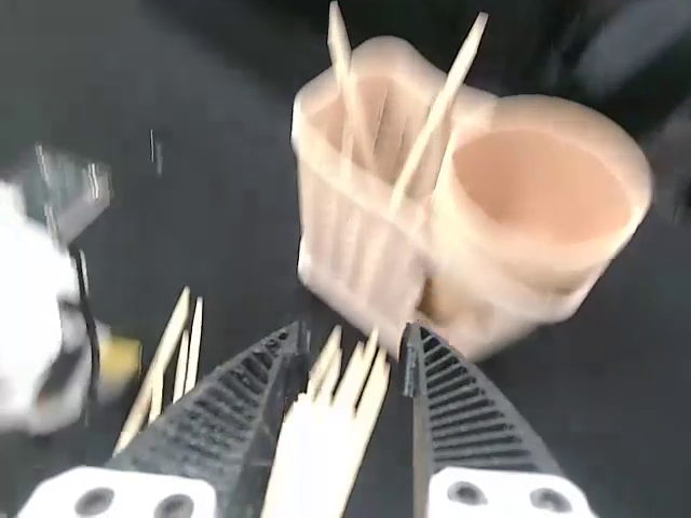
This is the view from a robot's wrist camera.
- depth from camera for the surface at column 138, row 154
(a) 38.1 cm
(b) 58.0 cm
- (a) 38.1 cm
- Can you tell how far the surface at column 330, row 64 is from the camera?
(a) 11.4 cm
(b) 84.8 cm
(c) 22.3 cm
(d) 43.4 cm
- (d) 43.4 cm
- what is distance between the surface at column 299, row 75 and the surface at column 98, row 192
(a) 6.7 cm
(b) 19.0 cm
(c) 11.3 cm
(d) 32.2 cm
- (b) 19.0 cm
